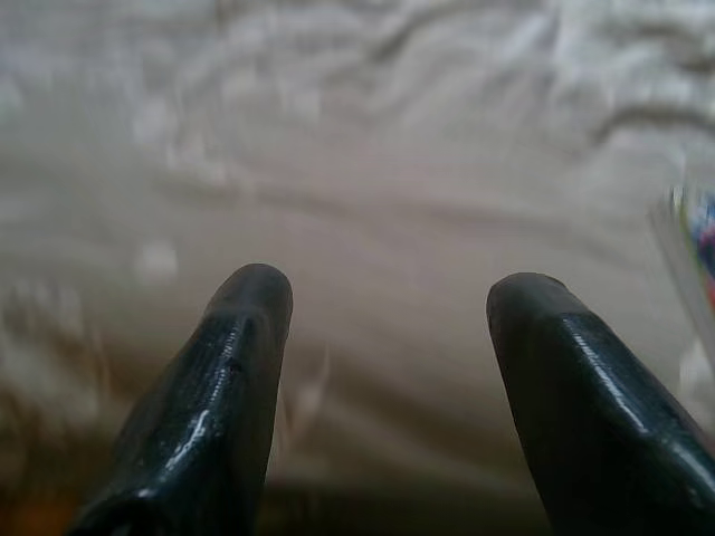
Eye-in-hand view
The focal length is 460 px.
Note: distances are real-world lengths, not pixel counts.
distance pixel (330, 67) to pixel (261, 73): 0.050m
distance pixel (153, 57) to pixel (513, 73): 0.269m
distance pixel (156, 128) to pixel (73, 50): 0.085m
